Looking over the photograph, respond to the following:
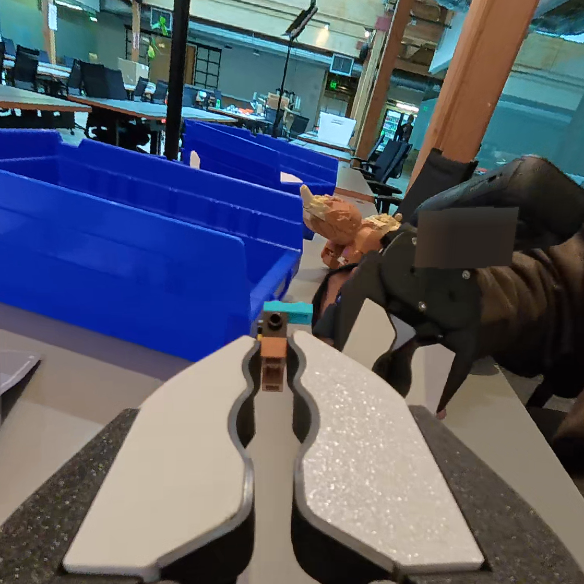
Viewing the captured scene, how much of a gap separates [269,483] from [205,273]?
0.137 meters

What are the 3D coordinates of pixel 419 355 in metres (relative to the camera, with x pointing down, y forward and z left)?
(0.042, 0.255, -0.077)

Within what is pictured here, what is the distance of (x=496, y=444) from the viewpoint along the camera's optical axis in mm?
299

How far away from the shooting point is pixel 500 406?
13.97 inches

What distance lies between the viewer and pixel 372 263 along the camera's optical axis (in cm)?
26.7

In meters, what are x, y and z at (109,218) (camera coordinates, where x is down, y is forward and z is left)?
(-0.041, 0.276, 0.116)

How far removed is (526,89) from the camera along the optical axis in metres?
5.185

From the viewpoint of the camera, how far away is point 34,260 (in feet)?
0.994

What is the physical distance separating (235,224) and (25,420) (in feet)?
0.987

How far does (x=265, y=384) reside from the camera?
137 millimetres

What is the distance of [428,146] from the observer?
1.778 metres

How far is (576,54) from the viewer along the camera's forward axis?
4909mm

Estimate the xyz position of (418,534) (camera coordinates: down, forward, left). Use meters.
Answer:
(0.040, 0.062, -0.020)

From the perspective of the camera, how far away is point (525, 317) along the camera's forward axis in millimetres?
386
